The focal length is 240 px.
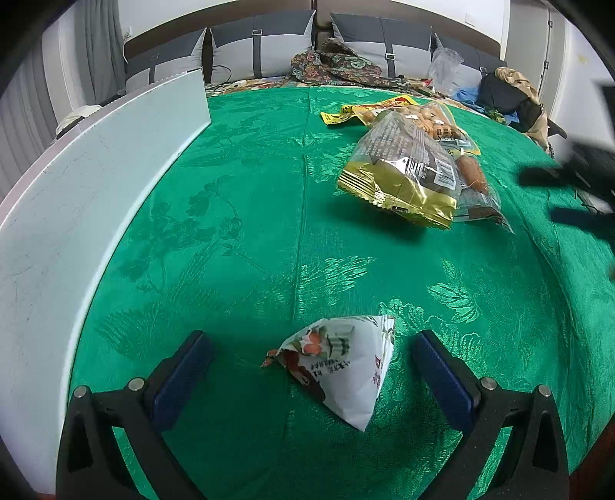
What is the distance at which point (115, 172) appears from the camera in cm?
14.2

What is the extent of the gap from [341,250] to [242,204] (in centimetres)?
8.9

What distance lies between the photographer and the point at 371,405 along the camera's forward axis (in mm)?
88

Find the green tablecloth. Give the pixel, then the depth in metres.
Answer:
(250, 231), 0.161 metres

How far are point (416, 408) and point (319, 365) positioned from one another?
5.5cm

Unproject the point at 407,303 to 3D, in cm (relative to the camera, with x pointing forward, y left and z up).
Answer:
(12.6, -5.6, -2.3)

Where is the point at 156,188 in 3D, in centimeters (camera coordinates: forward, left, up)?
(20.4, 16.2, 7.9)

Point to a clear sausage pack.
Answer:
[474, 173]

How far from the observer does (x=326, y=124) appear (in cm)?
28.1

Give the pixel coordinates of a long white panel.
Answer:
(96,173)

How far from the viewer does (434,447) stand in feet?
0.254

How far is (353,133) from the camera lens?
26.3 centimetres

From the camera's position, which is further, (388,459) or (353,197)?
(353,197)

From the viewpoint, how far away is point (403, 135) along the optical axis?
13.9 cm

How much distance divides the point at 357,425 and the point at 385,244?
0.369 ft

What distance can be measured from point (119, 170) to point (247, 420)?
21.7cm

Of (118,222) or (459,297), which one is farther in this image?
(118,222)

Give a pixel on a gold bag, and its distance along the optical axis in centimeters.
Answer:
[399,173], 13.1 centimeters

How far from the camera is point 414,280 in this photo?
13.5cm

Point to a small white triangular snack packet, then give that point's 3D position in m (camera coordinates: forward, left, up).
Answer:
(346, 369), at (0.091, -0.015, -0.044)

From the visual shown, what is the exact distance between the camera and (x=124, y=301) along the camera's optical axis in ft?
0.416

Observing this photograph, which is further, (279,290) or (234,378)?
(279,290)
